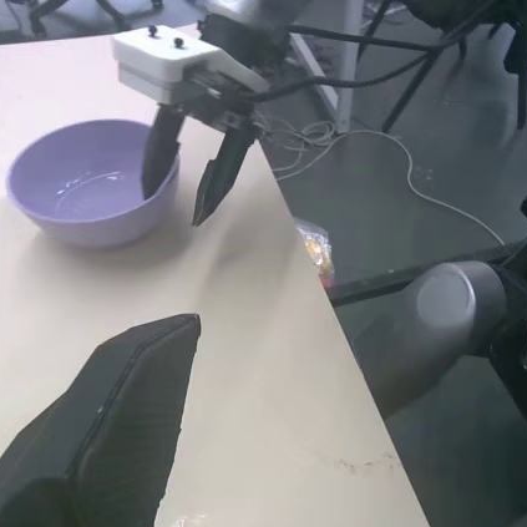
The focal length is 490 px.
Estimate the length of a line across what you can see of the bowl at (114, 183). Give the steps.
Actual span ≈ 12.5 cm
Edges: (6, 183), (176, 183)
Span in pixels = 176 - 6 = 170 px
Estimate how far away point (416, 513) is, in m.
0.299
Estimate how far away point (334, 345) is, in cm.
36.7
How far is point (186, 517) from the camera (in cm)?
29.0
